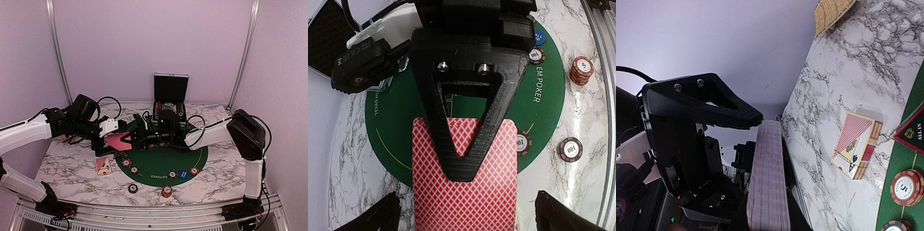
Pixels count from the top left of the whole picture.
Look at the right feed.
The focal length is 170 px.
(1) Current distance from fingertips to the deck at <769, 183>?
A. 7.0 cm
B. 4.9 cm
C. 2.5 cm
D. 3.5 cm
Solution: D
